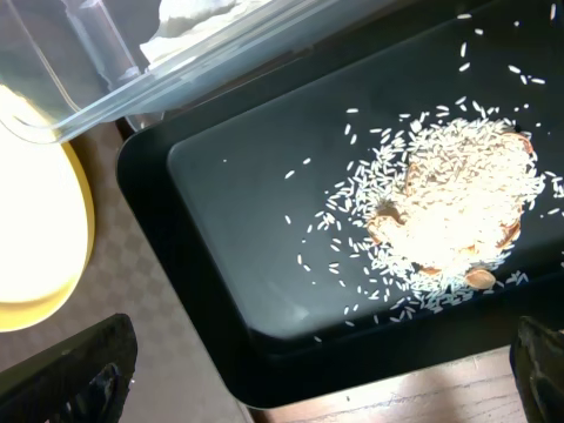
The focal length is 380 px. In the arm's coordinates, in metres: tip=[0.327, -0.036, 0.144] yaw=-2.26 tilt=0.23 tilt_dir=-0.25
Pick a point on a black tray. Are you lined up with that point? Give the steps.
Black tray: at (210, 194)
Going straight down, the gripper lands at: (343, 211)
Error right in the picture: about -0.087 m
Error up in the picture: about 0.008 m
Picture right, in the arm's axes = (cos(yaw), sin(yaw)) = (cos(-2.26), sin(-2.26)) = (-0.636, -0.772)
Picture up, in the arm's axes = (-sin(yaw), cos(yaw)) = (0.772, -0.636)
Move = error right * picture right + error up * picture up = -0.087 * (-0.636, -0.772) + 0.008 * (0.772, -0.636) = (0.062, 0.062) m
Goal = tip + move = (0.327, -0.036) + (0.062, 0.062) = (0.389, 0.026) m
Length of the move = sqrt(0.062^2 + 0.062^2) = 0.088 m
Lined up (within 0.02 m)? 0.088 >= 0.02, so no
